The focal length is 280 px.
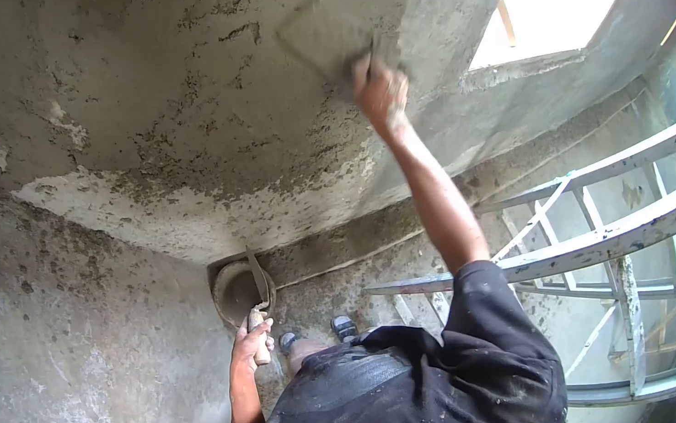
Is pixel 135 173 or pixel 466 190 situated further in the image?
pixel 466 190

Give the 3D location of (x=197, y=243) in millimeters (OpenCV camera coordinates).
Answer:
(-479, 116, 880)

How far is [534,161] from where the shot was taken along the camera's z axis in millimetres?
1543

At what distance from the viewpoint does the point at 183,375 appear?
0.66m

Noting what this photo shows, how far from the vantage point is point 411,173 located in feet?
1.35

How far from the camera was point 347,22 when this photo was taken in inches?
12.13

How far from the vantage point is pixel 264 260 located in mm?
1395

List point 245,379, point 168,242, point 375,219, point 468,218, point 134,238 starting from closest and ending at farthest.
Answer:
point 468,218
point 245,379
point 134,238
point 168,242
point 375,219

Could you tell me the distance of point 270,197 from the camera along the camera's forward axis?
0.78 metres

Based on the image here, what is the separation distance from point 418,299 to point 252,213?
1.03m

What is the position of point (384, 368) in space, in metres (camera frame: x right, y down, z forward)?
(0.063, 0.198, 0.314)

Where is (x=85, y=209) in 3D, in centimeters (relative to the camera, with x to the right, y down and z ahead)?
(-54.1, 1.0, 42.8)

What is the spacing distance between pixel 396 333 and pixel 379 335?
0.05 m

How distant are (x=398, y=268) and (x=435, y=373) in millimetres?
1286

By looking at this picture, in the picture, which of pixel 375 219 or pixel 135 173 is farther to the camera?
pixel 375 219

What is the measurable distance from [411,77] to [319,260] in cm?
105.9

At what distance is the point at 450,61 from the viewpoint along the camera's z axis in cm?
49.5

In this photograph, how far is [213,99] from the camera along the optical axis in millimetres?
349

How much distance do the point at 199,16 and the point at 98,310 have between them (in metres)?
0.64

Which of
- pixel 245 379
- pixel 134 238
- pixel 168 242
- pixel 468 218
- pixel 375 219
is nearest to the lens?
pixel 468 218

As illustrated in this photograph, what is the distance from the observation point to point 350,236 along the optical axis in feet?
4.75

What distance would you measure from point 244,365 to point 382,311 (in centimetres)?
107.9

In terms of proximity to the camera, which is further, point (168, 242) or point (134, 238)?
point (168, 242)
